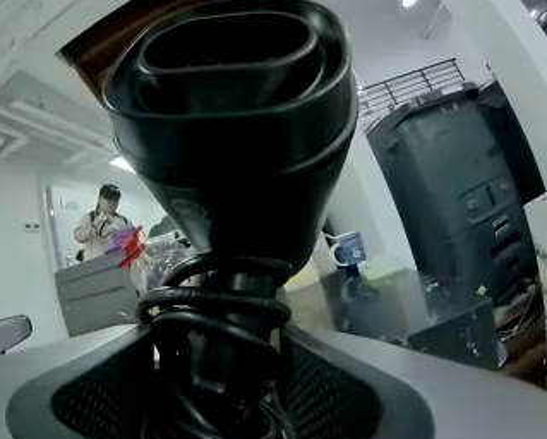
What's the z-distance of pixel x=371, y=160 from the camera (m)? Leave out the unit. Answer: 0.99
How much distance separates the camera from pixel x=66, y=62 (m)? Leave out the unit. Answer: 1.30
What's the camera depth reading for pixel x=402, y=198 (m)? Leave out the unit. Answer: 1.18
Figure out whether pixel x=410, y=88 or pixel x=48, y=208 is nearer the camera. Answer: pixel x=48, y=208
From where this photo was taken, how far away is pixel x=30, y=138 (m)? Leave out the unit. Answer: 1.67
